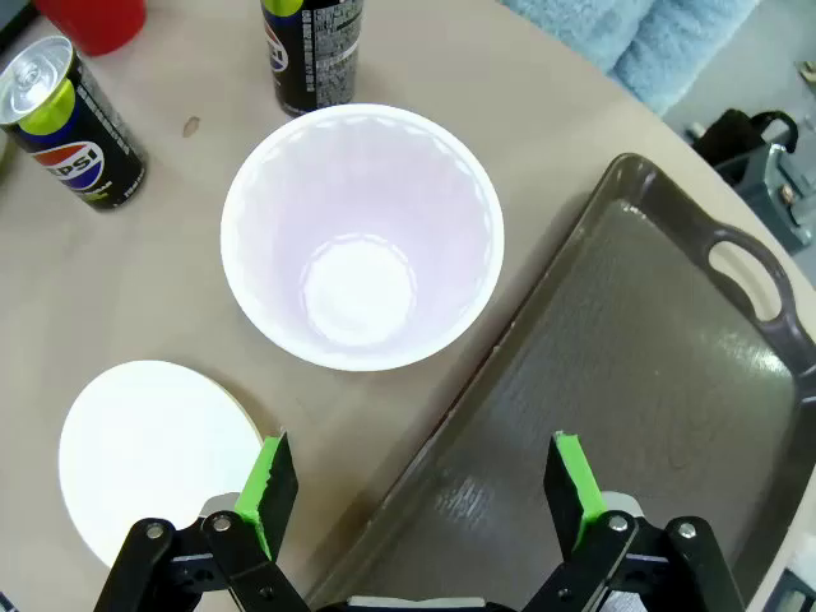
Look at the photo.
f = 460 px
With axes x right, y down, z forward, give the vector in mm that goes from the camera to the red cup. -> -222, -205, 226
